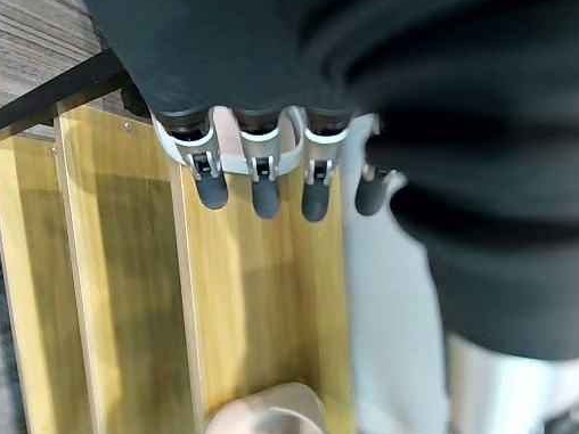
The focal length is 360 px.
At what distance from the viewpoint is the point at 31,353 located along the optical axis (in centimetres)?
50.5

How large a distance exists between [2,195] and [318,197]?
1.693 feet

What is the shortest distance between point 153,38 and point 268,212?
12.4 cm

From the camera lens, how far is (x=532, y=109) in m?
0.044

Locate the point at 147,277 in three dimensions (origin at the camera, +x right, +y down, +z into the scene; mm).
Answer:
(-188, 82, 478)

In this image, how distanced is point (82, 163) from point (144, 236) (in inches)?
4.28

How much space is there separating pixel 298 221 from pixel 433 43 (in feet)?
1.469

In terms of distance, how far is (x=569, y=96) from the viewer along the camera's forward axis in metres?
0.041

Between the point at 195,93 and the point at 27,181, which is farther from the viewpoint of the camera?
the point at 27,181

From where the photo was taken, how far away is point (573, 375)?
0.162 feet

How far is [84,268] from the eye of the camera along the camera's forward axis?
0.412 metres

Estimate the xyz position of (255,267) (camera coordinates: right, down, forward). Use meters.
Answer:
(-0.041, 0.060, 0.416)

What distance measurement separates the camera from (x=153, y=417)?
0.459 meters

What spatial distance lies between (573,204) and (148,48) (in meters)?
0.078

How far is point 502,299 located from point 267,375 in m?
0.411

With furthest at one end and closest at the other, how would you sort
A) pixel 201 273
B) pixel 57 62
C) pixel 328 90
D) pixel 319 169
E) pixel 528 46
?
pixel 57 62 > pixel 201 273 > pixel 319 169 > pixel 328 90 > pixel 528 46

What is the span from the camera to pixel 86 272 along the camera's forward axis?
0.413m

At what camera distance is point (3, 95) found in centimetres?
60.1

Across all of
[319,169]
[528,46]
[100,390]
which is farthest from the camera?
[100,390]

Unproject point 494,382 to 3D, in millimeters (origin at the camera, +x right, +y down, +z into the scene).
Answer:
(35, 28, 54)

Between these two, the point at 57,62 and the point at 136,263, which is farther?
the point at 57,62

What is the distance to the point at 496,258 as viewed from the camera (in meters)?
0.048

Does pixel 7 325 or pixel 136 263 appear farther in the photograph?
pixel 7 325
